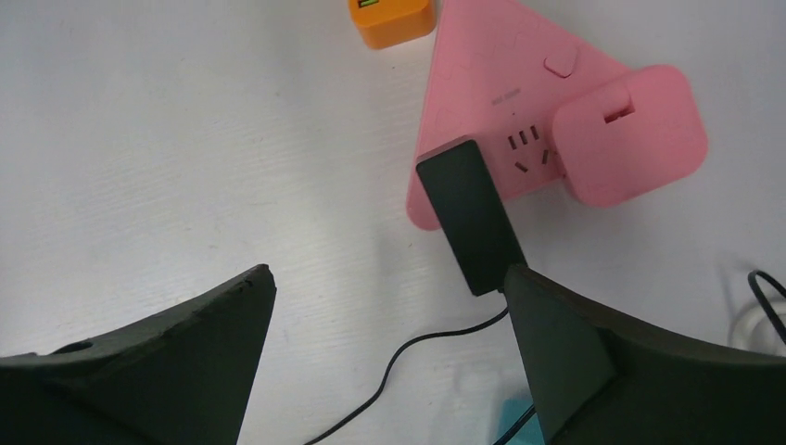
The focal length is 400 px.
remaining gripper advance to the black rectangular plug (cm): 4
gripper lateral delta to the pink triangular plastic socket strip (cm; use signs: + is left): -5
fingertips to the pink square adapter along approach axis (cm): 7
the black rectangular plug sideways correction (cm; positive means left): -4
